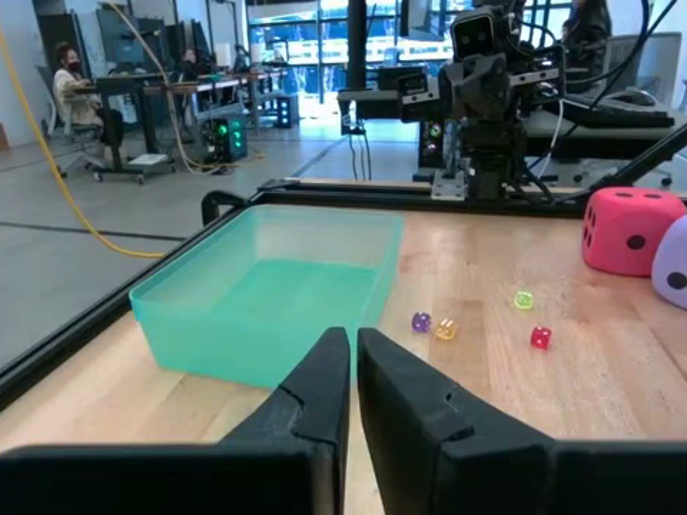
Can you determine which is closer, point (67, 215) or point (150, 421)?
point (150, 421)

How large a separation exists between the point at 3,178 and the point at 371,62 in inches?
196.28

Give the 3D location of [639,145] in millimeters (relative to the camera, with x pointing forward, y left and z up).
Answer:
(973, -589, 225)

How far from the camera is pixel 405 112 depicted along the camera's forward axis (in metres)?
0.576

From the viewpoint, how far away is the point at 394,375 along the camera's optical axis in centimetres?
8.1

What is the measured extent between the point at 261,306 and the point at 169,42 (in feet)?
15.607

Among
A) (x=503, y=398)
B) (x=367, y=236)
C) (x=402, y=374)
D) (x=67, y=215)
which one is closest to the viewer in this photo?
(x=402, y=374)

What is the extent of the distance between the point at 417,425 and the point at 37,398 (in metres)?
0.377

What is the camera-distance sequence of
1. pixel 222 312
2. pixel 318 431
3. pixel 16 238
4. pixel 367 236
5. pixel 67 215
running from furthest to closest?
pixel 67 215 → pixel 16 238 → pixel 367 236 → pixel 222 312 → pixel 318 431

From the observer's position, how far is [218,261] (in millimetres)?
475

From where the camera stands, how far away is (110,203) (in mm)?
3694

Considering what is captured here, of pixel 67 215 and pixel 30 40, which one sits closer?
pixel 67 215

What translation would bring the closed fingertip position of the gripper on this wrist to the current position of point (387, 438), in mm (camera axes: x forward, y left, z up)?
(-28, -6, -12)

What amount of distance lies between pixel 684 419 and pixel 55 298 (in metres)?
2.577

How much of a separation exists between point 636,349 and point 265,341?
307 mm

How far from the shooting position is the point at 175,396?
13.54 inches

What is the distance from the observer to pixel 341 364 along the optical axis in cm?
8.6

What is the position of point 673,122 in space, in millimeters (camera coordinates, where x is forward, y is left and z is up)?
(976, -656, 270)

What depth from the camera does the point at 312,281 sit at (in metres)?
0.524

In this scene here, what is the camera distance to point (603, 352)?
15.64 inches

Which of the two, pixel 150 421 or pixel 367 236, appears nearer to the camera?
pixel 150 421

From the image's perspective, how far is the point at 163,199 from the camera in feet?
12.469

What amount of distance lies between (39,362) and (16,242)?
3285 millimetres

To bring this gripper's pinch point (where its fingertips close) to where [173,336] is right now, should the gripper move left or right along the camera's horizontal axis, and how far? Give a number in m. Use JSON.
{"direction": "left", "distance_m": 0.137}

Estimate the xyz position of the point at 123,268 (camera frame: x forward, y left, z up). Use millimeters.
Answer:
(2582, 1269, -62)

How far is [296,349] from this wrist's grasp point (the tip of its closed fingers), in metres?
0.226

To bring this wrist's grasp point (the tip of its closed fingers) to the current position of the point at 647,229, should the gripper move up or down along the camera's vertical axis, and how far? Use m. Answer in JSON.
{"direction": "up", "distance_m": 0.049}
